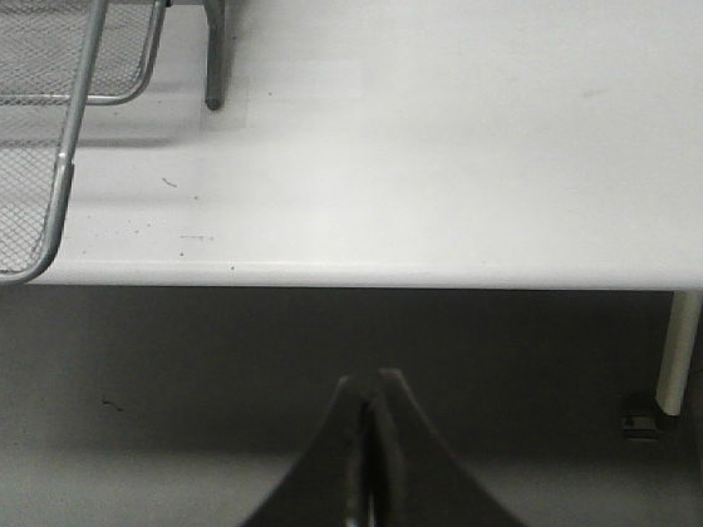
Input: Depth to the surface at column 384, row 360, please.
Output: Maybe 104.6 cm.
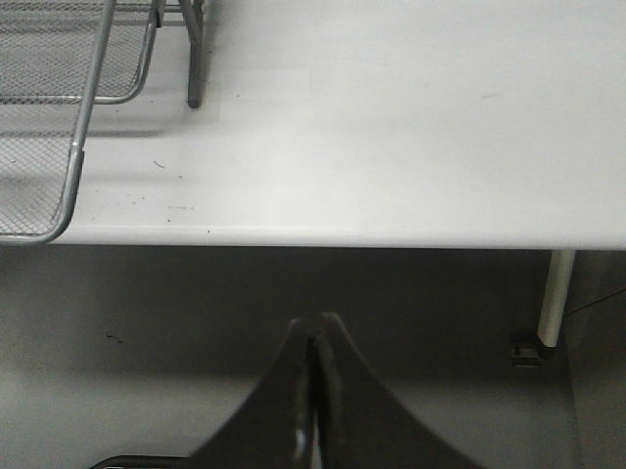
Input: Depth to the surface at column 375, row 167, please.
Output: Maybe 37.5 cm.
